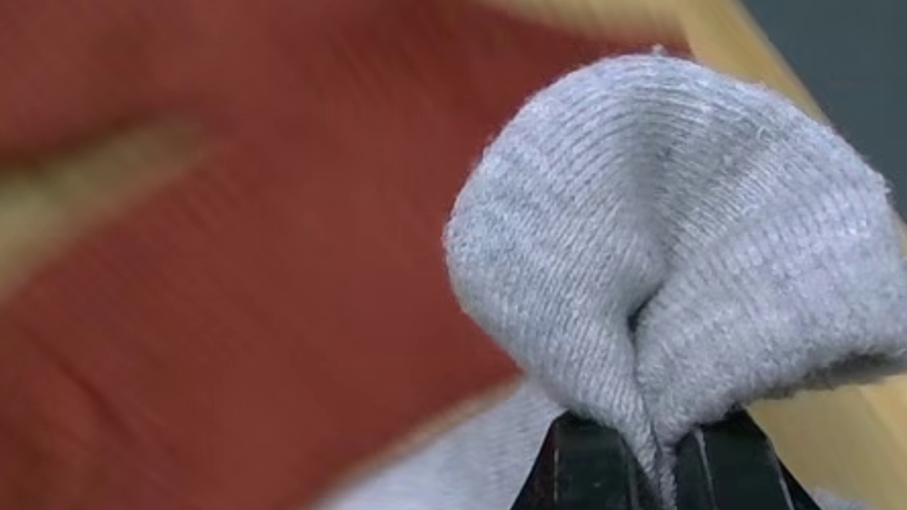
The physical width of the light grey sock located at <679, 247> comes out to 0.043 m.
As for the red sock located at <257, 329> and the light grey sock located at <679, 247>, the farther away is the red sock.
